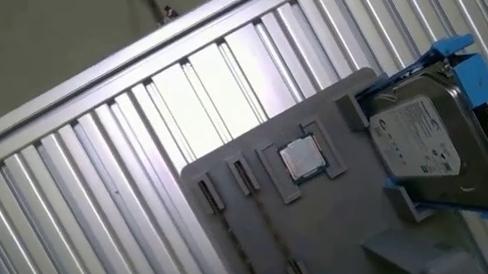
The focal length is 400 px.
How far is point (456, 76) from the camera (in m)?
0.216
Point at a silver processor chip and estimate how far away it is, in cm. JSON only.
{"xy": [302, 157], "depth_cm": 35.7}
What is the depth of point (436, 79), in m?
0.234
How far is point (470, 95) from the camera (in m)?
0.216
